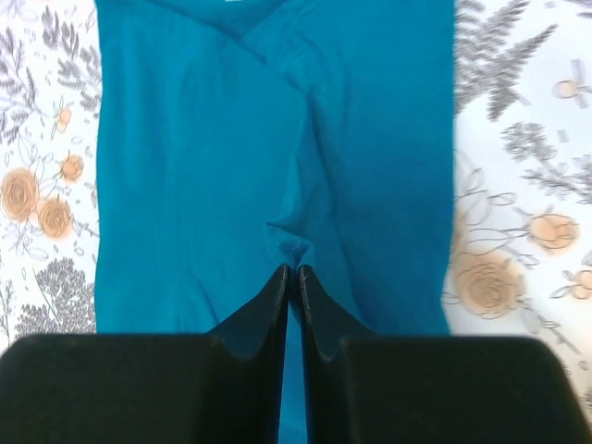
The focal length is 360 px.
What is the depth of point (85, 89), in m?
0.254
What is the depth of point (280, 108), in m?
0.198
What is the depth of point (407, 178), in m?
0.182
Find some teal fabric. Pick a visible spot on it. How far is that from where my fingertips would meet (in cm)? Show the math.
Where the fingertips would meet: at (292, 272), depth ≈ 14.9 cm
Teal fabric: at (276, 131), depth ≈ 19.8 cm
Ahead = object depth − fingertip depth = 19.8 − 14.9 = 4.9 cm
Right of the fingertips ≈ -1.0 cm
Down from the fingertips ≈ -7.1 cm
Straight-line distance = √(ahead² + right² + down²) = √(4.9² + (-1.0)² + (-7.1)²) = 8.7 cm
